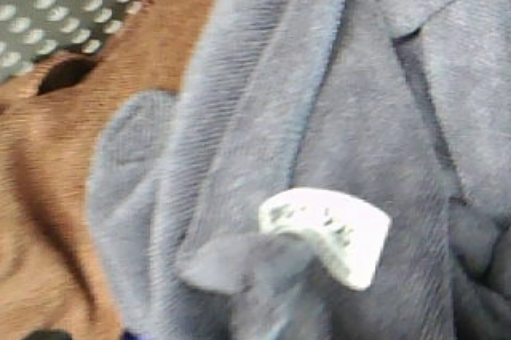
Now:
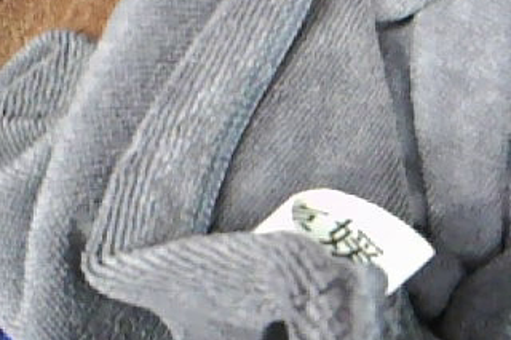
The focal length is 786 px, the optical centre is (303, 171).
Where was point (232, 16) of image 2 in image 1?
[276, 56]
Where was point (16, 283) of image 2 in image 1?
[146, 289]
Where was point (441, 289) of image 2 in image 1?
[483, 247]
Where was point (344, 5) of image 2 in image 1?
[363, 31]
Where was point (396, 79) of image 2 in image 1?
[415, 81]
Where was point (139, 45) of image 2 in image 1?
[212, 90]
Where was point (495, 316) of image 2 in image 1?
out of view
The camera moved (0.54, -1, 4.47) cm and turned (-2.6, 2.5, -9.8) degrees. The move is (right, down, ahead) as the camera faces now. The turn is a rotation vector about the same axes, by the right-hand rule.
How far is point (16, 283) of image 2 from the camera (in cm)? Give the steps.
Match in image 1: (146, 289)
Lens distortion: small
With the camera's turn undone = (146, 289) rotated by (2.6, -2.5, 9.8) degrees = (96, 222)
Shift in x = 96 - 16 = 80 px
Pixels from centre = 96 - 303 = -207 px
Depth = (focal length * move right - pixels from centre * move ahead) / shift = (786 * 0.54 - (-207) * 4.47) / 80 = (424.44 - (-925.29)) / 80 = 1349.73 / 80 = 16.9 cm
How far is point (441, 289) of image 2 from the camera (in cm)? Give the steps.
Match in image 1: (483, 247)
Lens distortion: small
With the camera's turn undone = (483, 247) rotated by (2.6, -2.5, 9.8) degrees = (434, 237)
Shift in y = 237 - 289 = -52 px
Pixels from centre = 237 - 171 = 66 px
Depth = (focal length * move down - pixels from centre * move ahead) / shift = (786 * (-1) - 66 * 4.47) / (-52) = (-786 - 295.02) / (-52) = -1081.02 / (-52) = 20.8 cm
